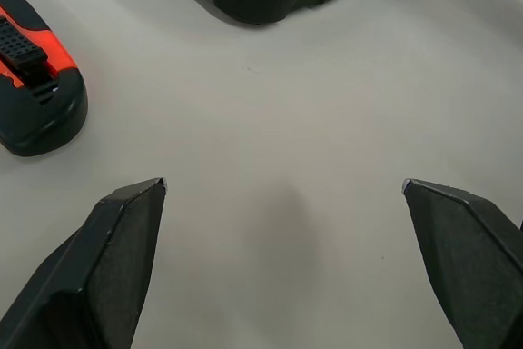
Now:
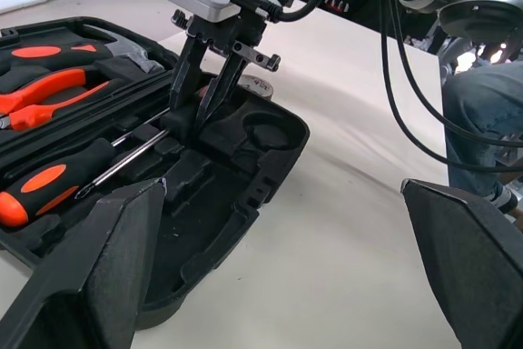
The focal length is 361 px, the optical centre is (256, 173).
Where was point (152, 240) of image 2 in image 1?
on the gripper
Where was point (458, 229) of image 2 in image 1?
on the gripper
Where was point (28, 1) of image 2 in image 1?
out of view
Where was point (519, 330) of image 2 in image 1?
on the gripper
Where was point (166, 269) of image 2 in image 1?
out of view
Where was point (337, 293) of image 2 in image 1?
[426, 71]
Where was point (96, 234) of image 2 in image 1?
on the gripper
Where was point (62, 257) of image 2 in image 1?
on the gripper
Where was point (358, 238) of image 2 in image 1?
[461, 40]
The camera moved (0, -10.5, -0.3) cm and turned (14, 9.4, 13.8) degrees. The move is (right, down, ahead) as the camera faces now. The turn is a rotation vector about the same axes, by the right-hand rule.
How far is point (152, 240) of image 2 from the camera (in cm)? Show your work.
Match in image 1: it moves with the camera, so can't triangulate
Depth by eye ≈ 9.2 cm
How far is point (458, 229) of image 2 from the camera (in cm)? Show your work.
Match in image 1: it moves with the camera, so can't triangulate
Depth by eye ≈ 7.7 cm
